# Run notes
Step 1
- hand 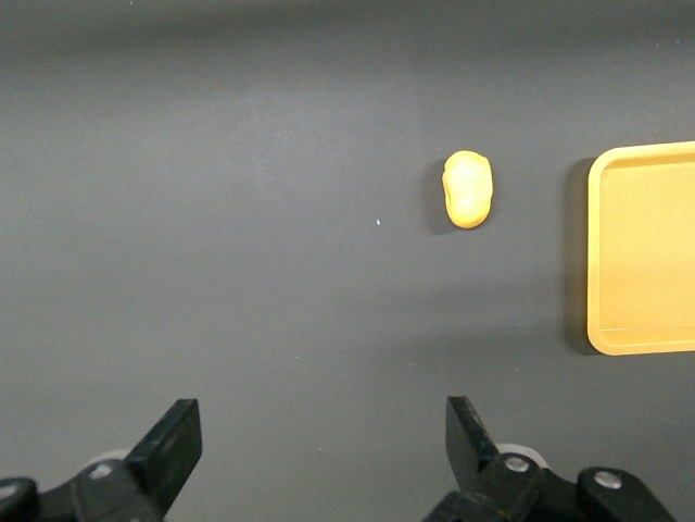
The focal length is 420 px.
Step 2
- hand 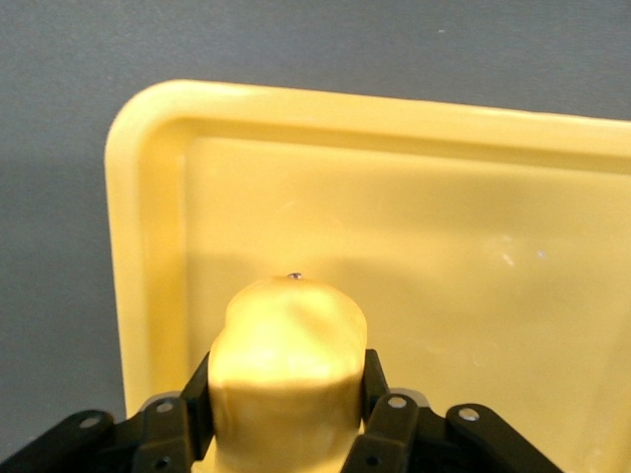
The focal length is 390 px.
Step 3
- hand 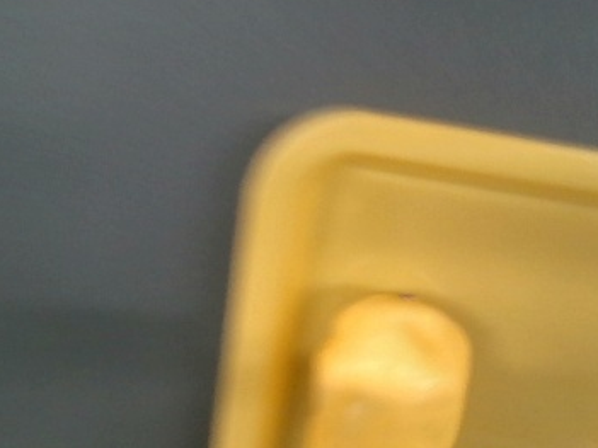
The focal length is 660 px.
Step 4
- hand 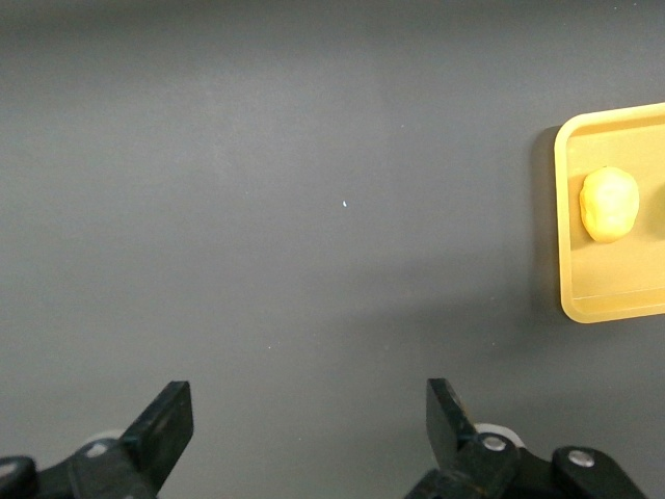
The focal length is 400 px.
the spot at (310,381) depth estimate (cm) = 56
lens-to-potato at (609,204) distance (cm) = 47
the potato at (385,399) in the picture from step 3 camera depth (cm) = 24
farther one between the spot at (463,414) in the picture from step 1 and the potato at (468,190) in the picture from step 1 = potato at (468,190) in the picture from step 1
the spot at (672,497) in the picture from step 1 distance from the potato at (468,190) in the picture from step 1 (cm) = 54
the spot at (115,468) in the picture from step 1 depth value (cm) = 11
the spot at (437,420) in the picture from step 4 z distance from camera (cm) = 13
